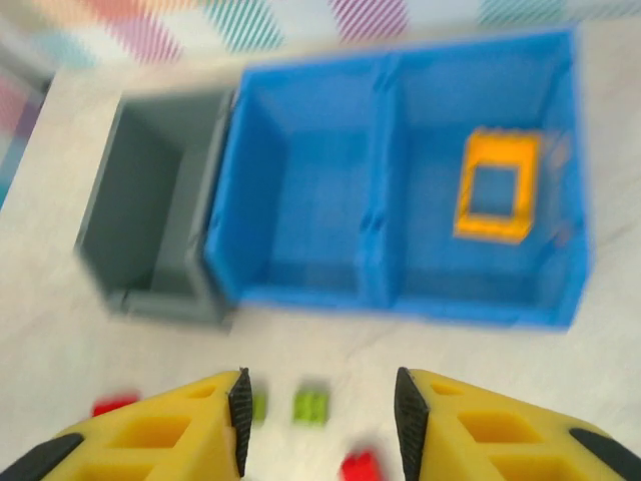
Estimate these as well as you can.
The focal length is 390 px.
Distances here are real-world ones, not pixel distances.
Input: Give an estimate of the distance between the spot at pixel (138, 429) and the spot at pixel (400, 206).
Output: 0.337m.
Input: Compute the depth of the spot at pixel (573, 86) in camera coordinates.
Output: 0.299m.
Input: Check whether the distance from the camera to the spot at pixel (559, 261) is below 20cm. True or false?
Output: False.
